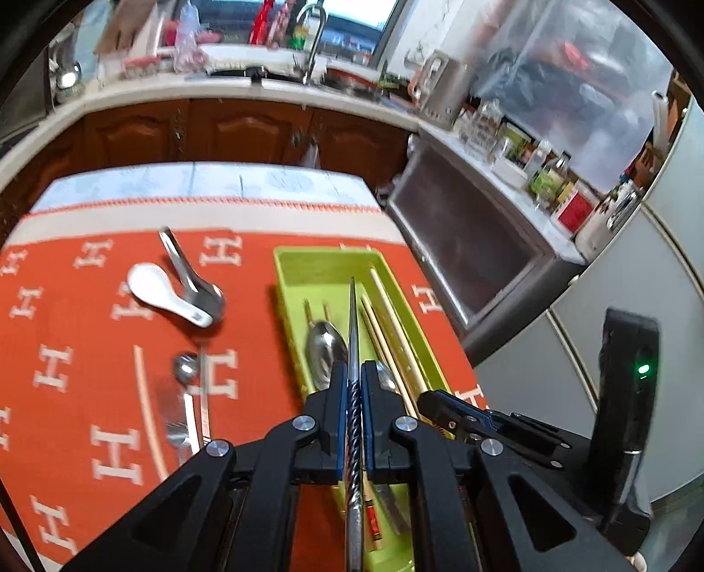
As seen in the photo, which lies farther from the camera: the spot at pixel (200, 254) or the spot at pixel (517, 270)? spot at pixel (517, 270)
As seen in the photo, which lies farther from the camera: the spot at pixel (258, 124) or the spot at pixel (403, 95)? spot at pixel (403, 95)
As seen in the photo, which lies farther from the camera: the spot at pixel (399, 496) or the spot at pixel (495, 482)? spot at pixel (399, 496)
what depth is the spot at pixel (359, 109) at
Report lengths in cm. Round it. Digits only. 73
